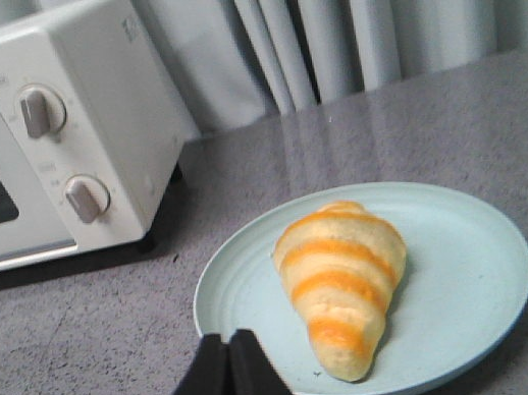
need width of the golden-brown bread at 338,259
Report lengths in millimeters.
around 73 mm
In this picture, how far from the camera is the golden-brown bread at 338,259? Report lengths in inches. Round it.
around 12 in
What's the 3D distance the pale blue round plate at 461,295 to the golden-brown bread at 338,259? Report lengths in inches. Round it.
around 3 in
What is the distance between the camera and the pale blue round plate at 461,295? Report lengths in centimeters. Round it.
around 29 cm
